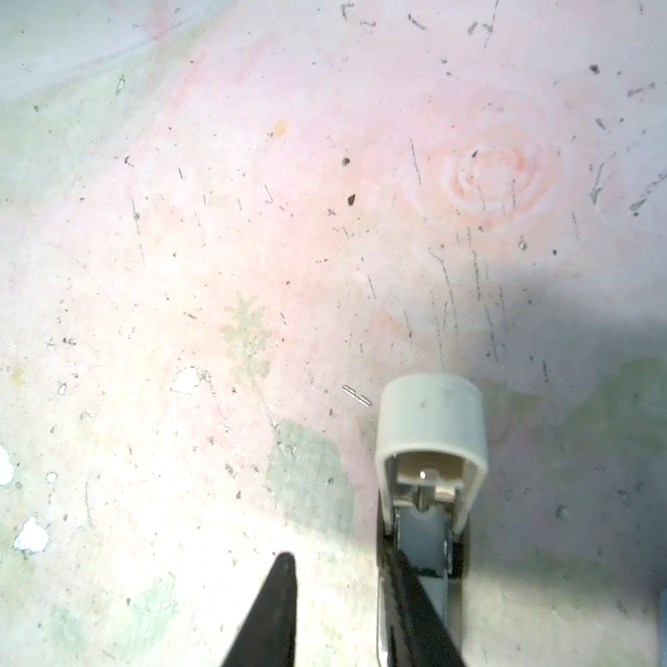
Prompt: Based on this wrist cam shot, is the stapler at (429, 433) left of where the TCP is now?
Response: no

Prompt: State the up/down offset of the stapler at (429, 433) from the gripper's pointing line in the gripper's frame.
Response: up by 4 centimeters

